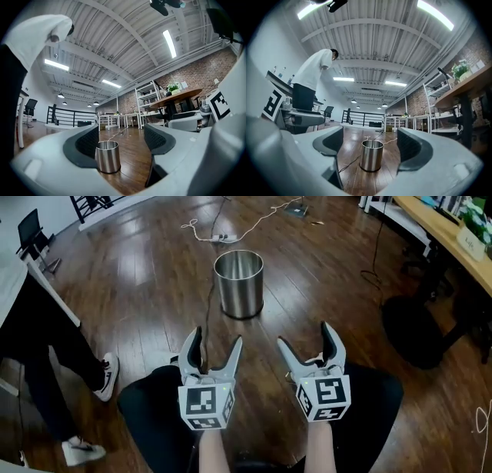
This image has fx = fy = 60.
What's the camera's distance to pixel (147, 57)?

2.22 m.

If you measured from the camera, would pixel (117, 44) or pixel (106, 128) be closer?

Pixel (117, 44).

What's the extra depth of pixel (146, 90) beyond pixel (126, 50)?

1.08 m.

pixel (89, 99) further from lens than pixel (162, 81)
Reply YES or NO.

YES.

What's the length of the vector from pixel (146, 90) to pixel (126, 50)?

2.17 m.

